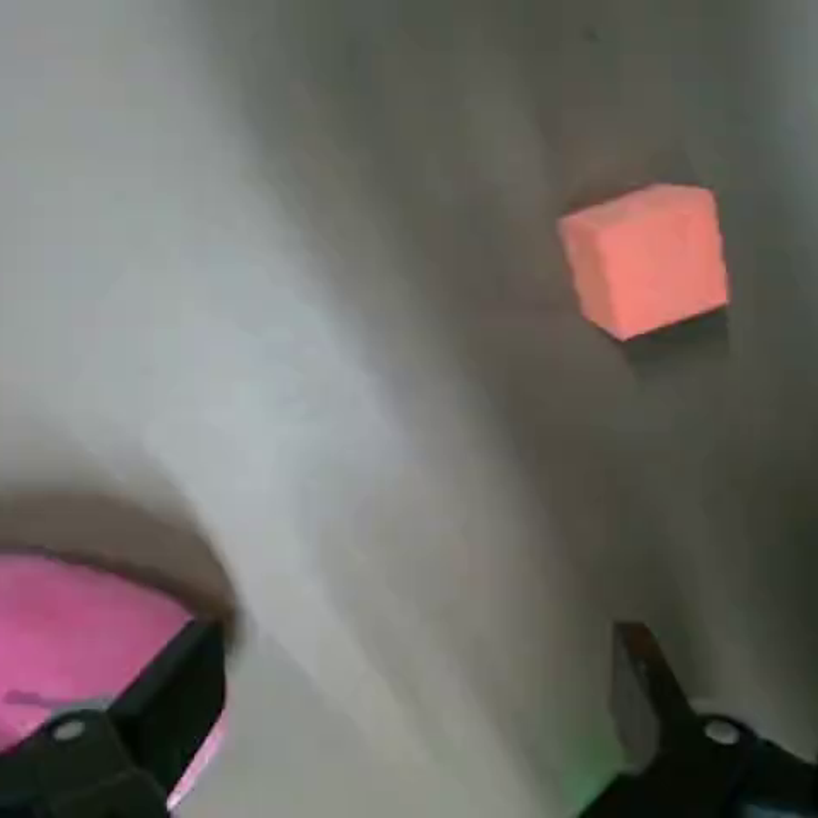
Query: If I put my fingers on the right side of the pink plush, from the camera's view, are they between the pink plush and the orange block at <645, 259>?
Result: Yes.
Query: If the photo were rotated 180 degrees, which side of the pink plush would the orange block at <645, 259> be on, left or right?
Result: Left.
